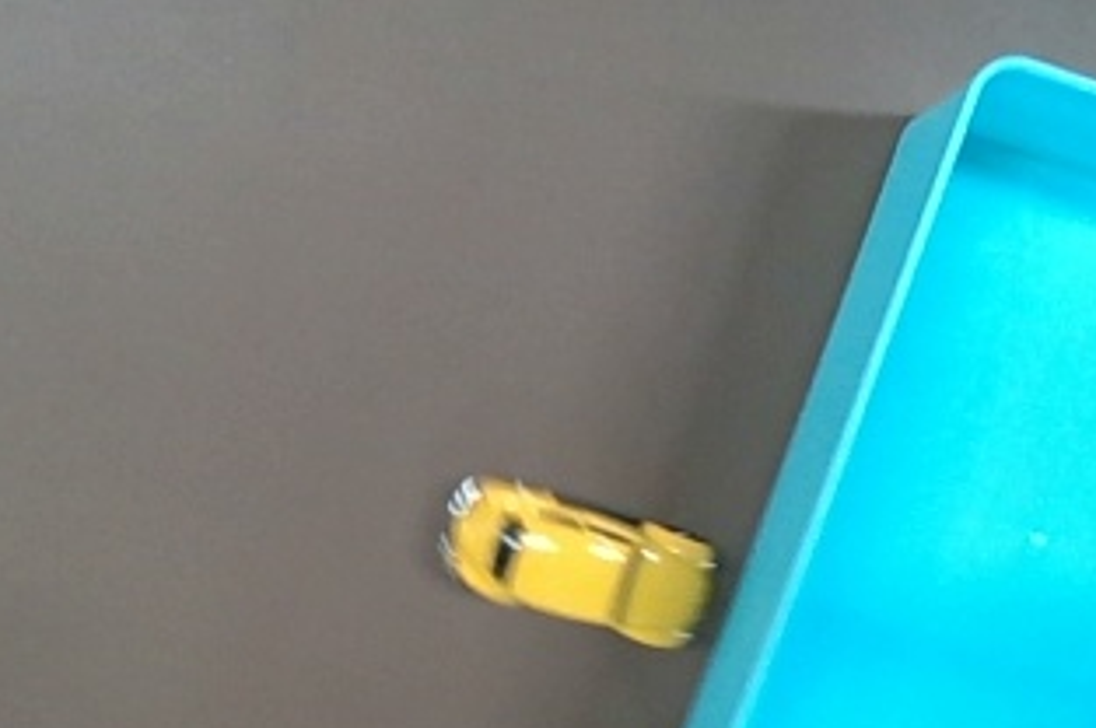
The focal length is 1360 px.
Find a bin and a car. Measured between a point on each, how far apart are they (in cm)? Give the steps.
Bin: at (1090, 547), depth ≈ 55.8 cm
Car: at (576, 561), depth ≈ 54.1 cm
Gap in the image plane ≈ 21.4 cm
Depth gap = 55.8 − 54.1 = 1.7 cm
Total distance = √(gap in the image plane² + depth gap²) = √(21.4² + 1.7²) = 21.5 cm
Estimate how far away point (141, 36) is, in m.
0.536
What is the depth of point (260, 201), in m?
0.546
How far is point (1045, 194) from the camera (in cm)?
53.5
